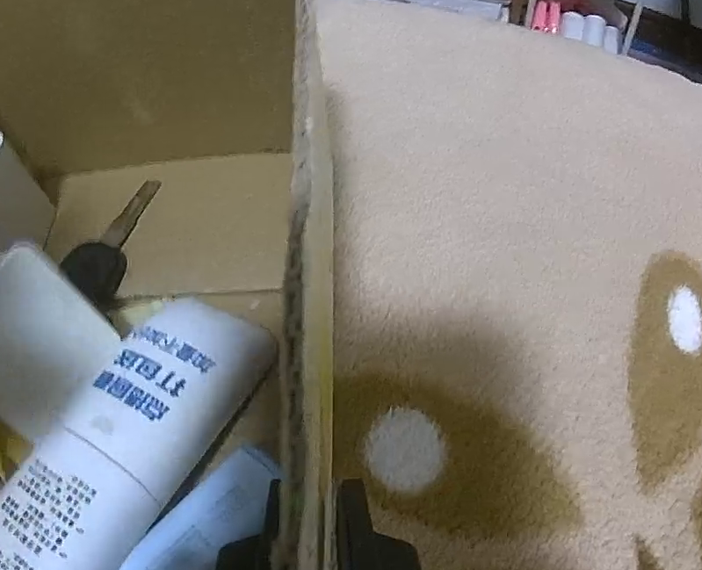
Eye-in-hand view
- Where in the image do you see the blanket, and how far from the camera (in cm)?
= (669,214), 21 cm
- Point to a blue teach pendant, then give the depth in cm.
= No blue teach pendant in view.
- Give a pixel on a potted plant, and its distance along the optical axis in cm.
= No potted plant visible.
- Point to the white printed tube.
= (106,478)
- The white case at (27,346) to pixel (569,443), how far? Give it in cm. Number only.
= 17
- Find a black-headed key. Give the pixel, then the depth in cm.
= (106,258), 19 cm
